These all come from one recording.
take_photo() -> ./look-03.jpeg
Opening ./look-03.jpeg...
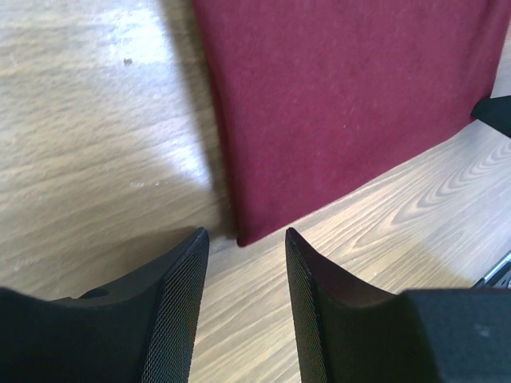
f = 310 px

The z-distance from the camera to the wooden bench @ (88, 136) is 11.3 cm.
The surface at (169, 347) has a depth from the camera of 8.3 cm.
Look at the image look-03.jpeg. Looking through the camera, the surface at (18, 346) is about 3.7 cm away.
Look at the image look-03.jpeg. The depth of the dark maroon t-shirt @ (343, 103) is 17.2 cm.
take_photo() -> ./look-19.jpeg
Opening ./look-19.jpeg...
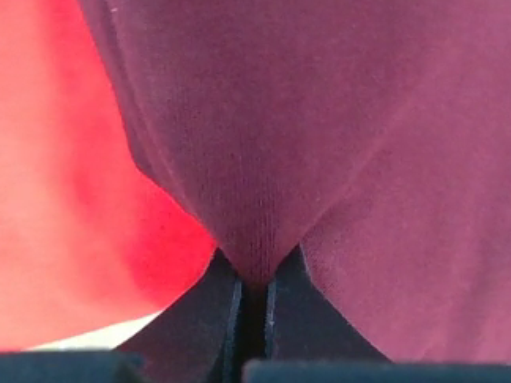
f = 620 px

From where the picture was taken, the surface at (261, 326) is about 10.0 cm away.
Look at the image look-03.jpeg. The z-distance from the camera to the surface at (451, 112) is 23.7 cm.
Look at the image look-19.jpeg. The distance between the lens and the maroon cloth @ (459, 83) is 17.5 cm.
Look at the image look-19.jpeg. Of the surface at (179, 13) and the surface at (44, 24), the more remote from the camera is the surface at (44, 24).
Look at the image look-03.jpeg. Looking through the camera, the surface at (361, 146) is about 19.1 cm away.
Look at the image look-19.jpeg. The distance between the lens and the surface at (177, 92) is 12.6 cm.
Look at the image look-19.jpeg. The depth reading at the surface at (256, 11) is 13.9 cm.
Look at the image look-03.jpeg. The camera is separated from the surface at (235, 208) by 15.8 cm.
